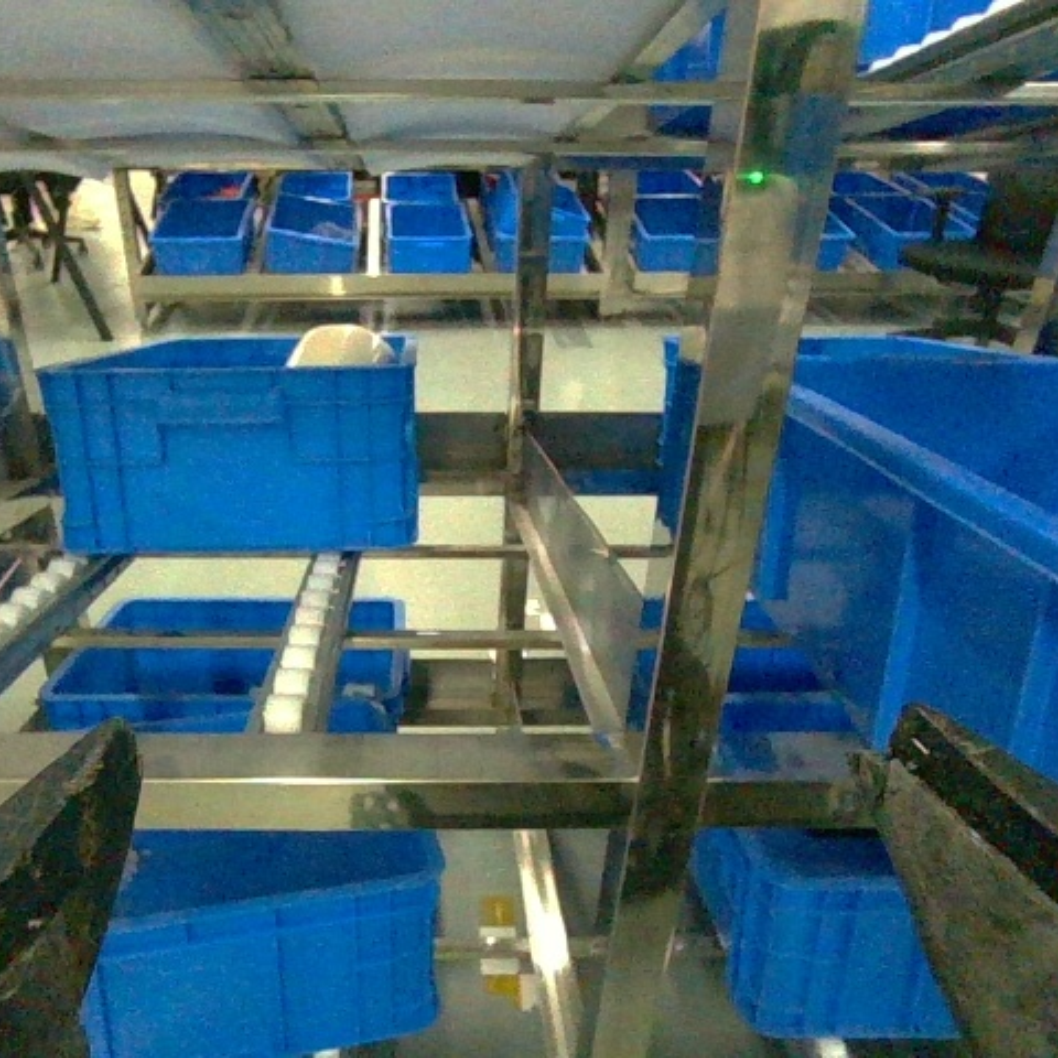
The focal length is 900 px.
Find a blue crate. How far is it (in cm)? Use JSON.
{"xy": [192, 441], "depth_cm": 75.1}
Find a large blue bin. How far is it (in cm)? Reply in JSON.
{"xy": [76, 695], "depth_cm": 109.5}
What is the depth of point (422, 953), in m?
0.74
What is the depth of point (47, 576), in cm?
77.9
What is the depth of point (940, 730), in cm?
9.1
